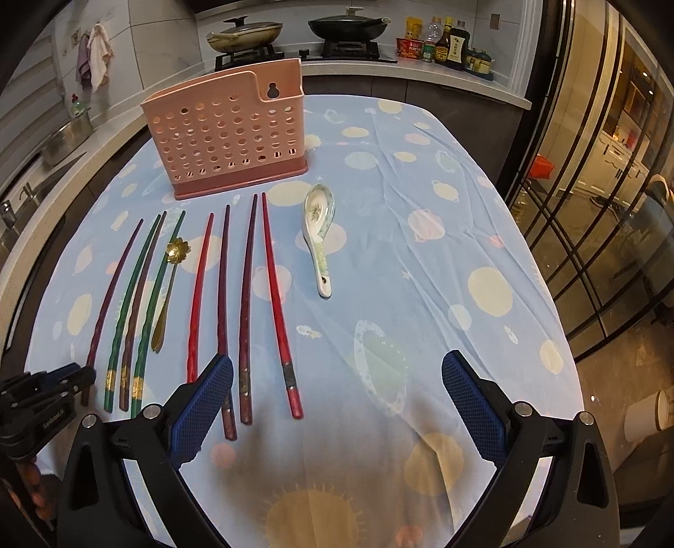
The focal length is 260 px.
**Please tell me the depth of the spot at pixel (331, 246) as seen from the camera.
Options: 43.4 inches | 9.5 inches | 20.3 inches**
9.5 inches

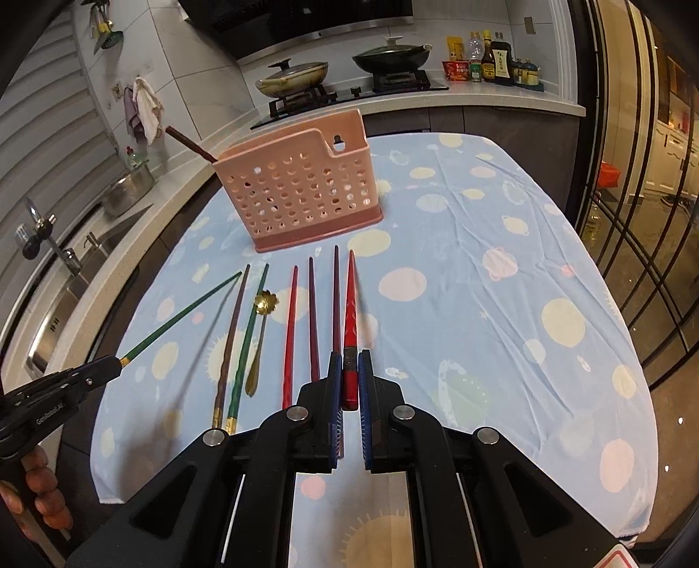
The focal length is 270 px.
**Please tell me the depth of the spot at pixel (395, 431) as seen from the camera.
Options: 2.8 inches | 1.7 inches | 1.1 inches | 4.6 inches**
2.8 inches

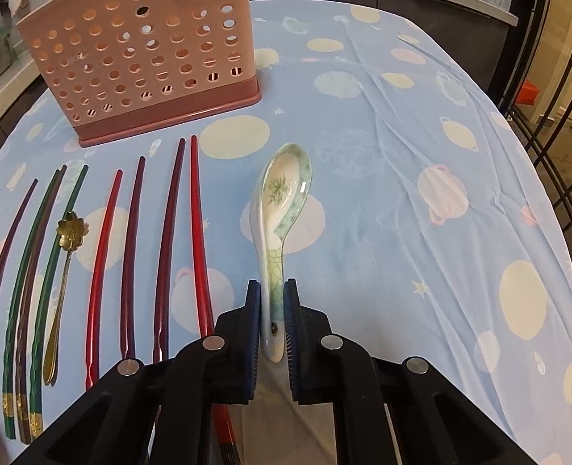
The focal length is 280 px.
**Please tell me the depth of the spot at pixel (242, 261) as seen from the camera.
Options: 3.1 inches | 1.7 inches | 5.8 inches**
5.8 inches

